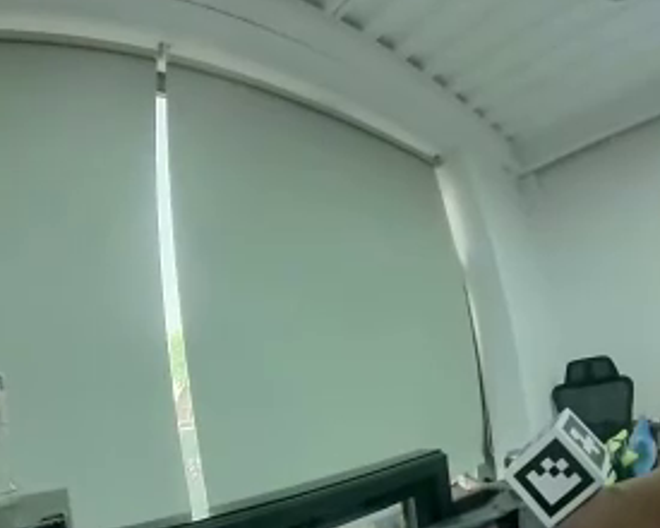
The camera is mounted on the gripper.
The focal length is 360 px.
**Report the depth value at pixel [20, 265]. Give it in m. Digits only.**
0.81

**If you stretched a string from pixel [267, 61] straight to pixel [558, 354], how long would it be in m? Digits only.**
2.56

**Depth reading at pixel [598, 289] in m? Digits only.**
2.48

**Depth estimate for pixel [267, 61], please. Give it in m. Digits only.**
1.69

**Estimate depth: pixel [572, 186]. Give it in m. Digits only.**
2.79

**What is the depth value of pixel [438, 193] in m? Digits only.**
2.43

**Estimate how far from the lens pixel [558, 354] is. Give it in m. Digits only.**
2.41

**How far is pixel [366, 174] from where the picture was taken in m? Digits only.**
1.96

